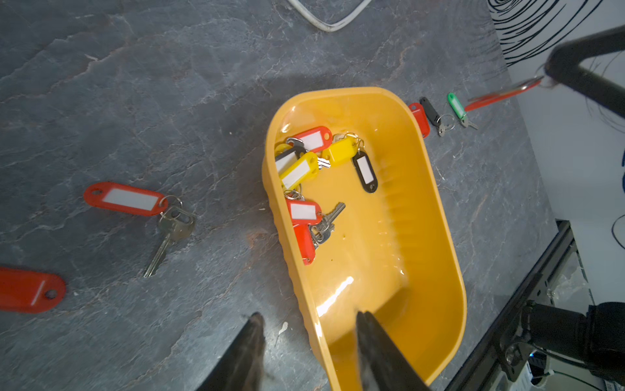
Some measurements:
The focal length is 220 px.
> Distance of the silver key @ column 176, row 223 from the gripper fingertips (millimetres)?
136mm
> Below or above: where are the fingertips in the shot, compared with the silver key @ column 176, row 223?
below
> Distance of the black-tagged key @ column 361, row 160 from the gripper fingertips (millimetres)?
194mm
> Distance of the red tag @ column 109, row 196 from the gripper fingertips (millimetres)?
161mm
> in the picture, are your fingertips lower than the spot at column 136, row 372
no
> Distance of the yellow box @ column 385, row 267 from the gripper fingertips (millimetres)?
189mm
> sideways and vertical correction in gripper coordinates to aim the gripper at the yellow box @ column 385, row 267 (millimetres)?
right: 89mm; down: 99mm
